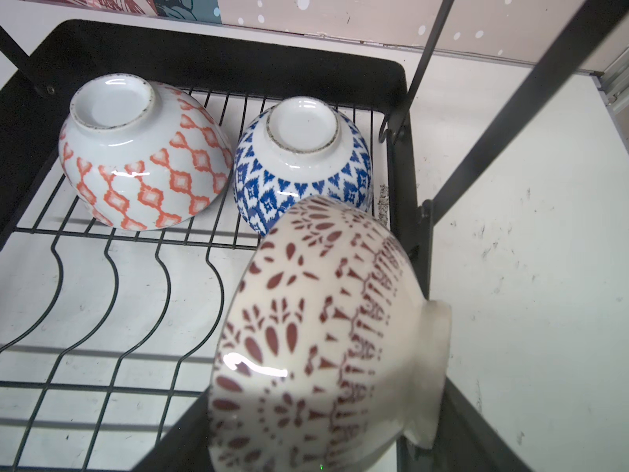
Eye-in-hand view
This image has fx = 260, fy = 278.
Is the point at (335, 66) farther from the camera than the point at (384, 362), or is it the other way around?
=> the point at (335, 66)
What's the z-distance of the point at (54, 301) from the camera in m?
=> 0.190 m
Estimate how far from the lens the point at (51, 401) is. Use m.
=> 0.170 m
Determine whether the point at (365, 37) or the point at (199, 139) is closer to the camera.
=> the point at (199, 139)
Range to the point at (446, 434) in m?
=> 0.065 m
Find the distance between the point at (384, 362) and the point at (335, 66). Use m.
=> 0.235 m
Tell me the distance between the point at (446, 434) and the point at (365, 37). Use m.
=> 0.429 m
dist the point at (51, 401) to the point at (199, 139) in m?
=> 0.175 m
